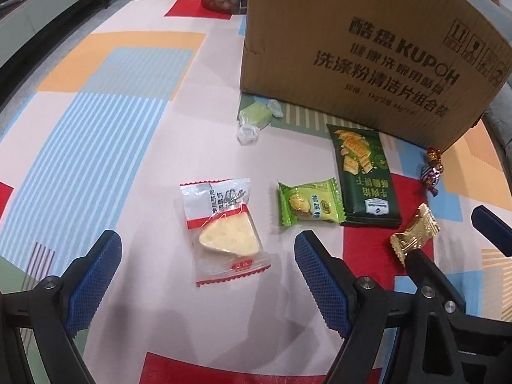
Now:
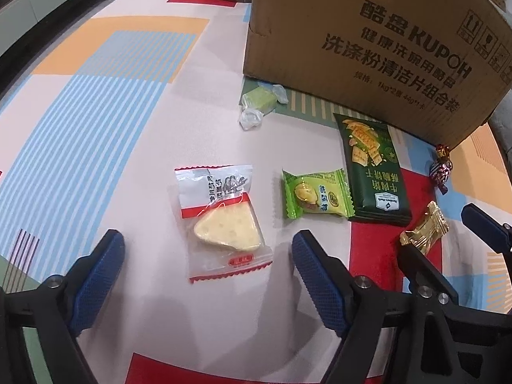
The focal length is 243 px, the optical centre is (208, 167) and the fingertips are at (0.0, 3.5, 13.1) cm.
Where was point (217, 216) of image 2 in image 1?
[219, 226]
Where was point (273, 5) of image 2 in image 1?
[266, 24]
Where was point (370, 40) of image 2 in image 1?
[358, 55]
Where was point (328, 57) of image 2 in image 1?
[319, 72]
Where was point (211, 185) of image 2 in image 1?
[213, 198]
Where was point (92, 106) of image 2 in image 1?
[98, 123]
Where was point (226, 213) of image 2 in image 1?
[228, 223]
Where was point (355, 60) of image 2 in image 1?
[346, 74]
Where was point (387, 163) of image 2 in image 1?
[377, 171]
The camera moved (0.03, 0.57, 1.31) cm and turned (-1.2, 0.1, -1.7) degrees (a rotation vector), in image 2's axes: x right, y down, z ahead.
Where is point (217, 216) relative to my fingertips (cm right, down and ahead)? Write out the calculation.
Same point in image 1: (219, 226)
Lens distortion: small
Without the rotation = (219, 226) rotated by (1.2, -0.1, 1.7) degrees = (217, 221)
Parallax in y = 221 - 216 = 5 px, too small to triangulate
Depth by eye ~ 12.1 cm
Right of the camera = (x - centre x) * depth / focal length = (217 - 208) * 12.1 / 243 = 0.4 cm
Down from the camera = (y - centre y) * depth / focal length = (216 - 167) * 12.1 / 243 = 2.4 cm
Offset = (right, down, depth) - fingertips = (0.4, 2.4, 12.1) - (0.0, 3.5, 13.1) = (0.4, -1.1, -1.0) cm
Is that point where the fingertips would close? maybe
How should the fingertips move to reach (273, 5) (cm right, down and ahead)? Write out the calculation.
Same point in image 1: (266, 24)
Lens distortion: too large to triangulate
Depth by eye ~ 12.5 cm
Right of the camera ~ 4.1 cm
Down from the camera ~ -10.3 cm
Offset = (right, down, depth) - fingertips = (4.1, -10.3, 12.5) - (0.0, 3.5, 13.1) = (4.1, -13.8, -0.6) cm
Is that point where the fingertips would close? no
